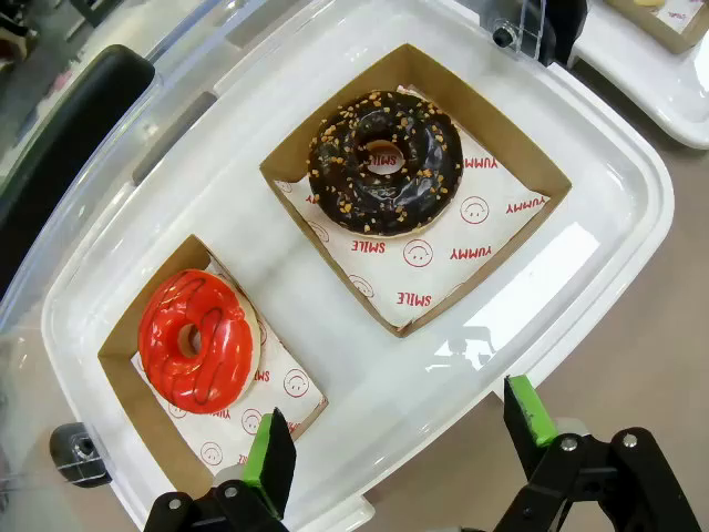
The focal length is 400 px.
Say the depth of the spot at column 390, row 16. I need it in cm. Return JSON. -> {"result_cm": 25.5}
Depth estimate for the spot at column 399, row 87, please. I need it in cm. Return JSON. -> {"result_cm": 24.6}
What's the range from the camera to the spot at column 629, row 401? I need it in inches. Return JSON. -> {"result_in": 8.0}
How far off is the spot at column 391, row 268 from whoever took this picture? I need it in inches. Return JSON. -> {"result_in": 9.1}
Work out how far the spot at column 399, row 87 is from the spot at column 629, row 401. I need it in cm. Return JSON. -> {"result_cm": 25.4}
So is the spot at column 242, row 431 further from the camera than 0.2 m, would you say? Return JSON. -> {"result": true}
